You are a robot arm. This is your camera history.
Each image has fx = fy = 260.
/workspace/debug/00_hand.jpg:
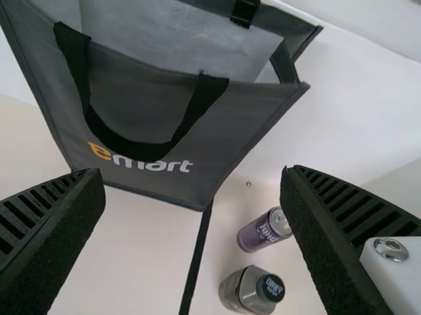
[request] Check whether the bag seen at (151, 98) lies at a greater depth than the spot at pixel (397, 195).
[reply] No.
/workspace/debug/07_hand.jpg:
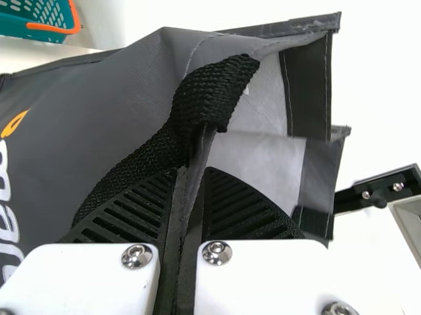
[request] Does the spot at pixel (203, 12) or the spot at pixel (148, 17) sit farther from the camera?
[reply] The spot at pixel (148, 17).
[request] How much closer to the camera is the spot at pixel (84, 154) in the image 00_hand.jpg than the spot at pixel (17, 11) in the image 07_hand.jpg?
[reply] 17.2 centimeters.
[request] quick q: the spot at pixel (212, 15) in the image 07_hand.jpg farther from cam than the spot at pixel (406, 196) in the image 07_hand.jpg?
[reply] Yes.
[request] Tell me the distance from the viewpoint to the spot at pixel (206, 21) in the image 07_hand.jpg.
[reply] 55.2 centimeters.
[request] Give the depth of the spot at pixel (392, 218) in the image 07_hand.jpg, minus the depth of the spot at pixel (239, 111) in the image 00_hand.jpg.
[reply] 24.3 centimeters.
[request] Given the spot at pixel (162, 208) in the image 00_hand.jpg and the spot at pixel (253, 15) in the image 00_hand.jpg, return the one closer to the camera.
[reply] The spot at pixel (253, 15) in the image 00_hand.jpg.
